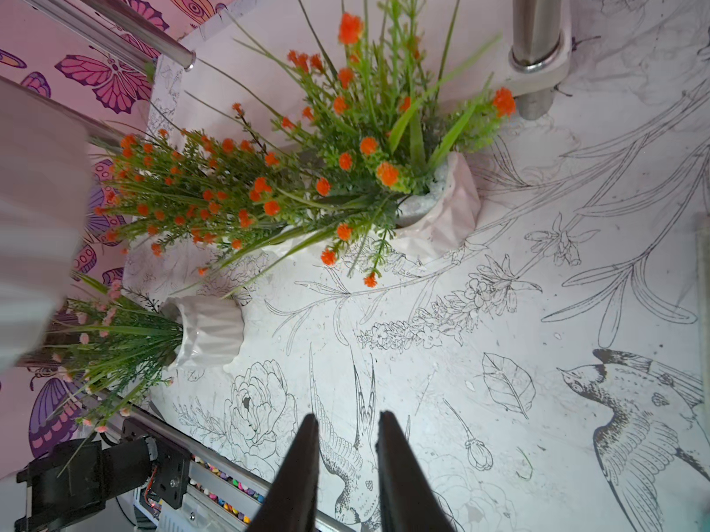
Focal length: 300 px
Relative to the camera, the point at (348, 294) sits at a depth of 13 in.
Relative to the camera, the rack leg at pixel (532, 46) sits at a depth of 7 in.
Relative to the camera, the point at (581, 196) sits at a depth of 9 in.
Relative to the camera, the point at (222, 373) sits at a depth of 17 in.
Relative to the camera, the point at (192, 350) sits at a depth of 14 in.
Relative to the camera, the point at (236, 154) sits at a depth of 9 in.
